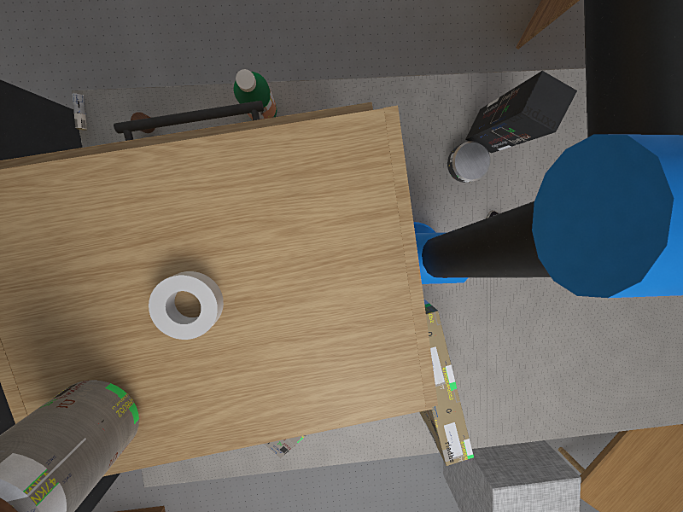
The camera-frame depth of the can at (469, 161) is 68.1 cm.
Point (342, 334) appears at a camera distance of 32.9 cm.
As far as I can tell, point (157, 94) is 65.1 cm from the camera.
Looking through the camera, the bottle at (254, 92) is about 53.9 cm away.
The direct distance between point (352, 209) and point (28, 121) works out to 76.5 cm.
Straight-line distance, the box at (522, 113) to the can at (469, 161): 17.1 cm.
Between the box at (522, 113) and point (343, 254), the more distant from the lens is the box at (522, 113).
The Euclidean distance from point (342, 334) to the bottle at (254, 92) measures 44.1 cm.
